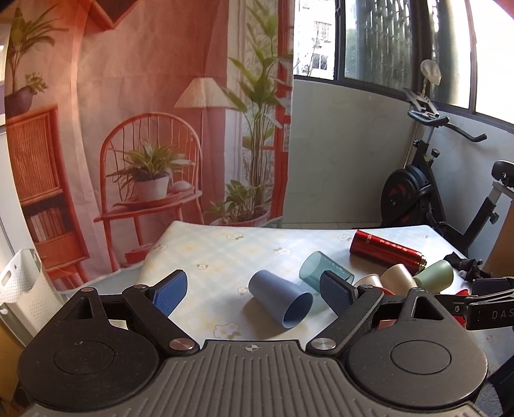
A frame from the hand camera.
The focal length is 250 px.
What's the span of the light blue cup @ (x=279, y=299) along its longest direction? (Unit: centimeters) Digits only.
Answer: 10.8
